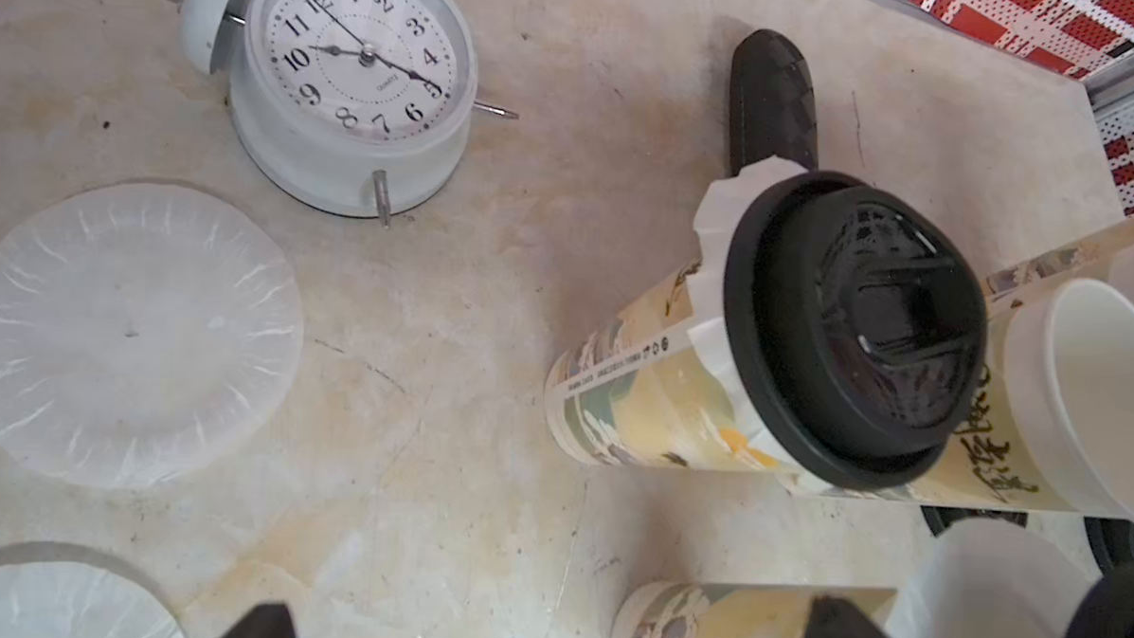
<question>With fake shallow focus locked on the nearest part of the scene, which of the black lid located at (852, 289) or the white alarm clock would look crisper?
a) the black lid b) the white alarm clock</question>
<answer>a</answer>
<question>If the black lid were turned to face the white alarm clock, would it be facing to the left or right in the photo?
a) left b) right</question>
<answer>a</answer>
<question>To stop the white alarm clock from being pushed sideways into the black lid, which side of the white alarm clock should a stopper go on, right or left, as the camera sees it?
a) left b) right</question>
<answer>b</answer>
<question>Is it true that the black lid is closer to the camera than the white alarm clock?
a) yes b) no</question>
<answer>a</answer>
